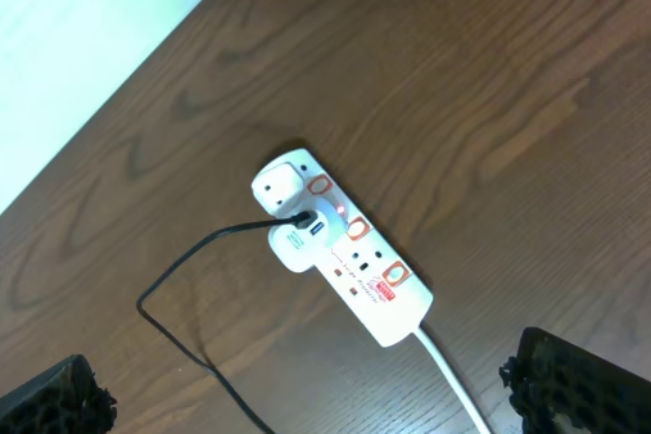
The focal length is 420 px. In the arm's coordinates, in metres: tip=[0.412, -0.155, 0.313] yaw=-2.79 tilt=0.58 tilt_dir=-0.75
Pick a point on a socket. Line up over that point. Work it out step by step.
Socket: pixel (378, 285)
Going straight down, the gripper lands at: (384, 289)
Gap right in the image ≈ -0.006 m
Gap up in the image ≈ 0.003 m
Image right, in the arm's axes = (cos(yaw), sin(yaw)) = (cos(-2.79), sin(-2.79)) = (-0.939, -0.344)
Image up, in the arm's axes = (-sin(yaw), cos(yaw)) = (0.344, -0.939)
Move = gap right × image right + gap up × image up = -0.006 × (-0.939, -0.344) + 0.003 × (0.344, -0.939) = (0.007, -0.001) m
Goal = tip + move = (0.412, -0.155) + (0.007, -0.001) = (0.419, -0.156) m
Distance to move = √(0.007² + (-0.001)²) = 0.007 m
Lined up already (within 0.02 m)? 0.007 < 0.02, so yes
